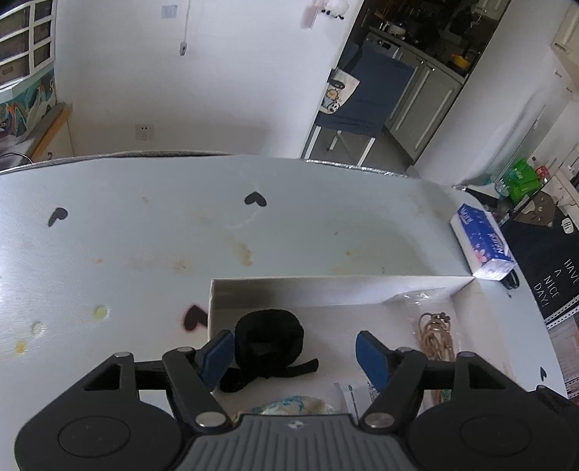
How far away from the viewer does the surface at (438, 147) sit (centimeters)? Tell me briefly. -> The depth of the surface at (438, 147) is 175.5 cm.
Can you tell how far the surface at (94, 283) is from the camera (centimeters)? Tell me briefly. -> From the lens, the surface at (94, 283) is about 22.9 cm away.
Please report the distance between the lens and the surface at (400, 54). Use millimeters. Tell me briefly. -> Looking through the camera, the surface at (400, 54) is about 2011 mm away.
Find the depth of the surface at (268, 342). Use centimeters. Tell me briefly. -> The camera is separated from the surface at (268, 342) by 20.7 cm.
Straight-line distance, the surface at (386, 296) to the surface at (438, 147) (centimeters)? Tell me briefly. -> distance from the surface at (386, 296) to the surface at (438, 147) is roughly 187.6 cm
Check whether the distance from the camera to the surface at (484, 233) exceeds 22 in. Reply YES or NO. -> NO
